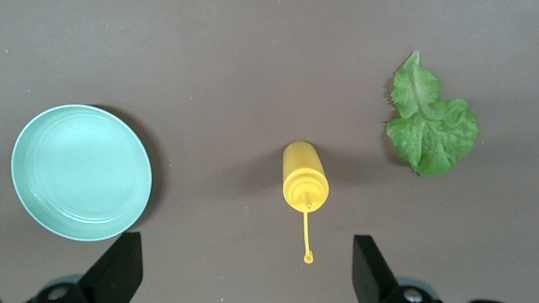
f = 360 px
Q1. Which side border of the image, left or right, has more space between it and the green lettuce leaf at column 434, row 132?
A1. Left.

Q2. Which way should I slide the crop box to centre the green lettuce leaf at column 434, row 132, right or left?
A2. Right.

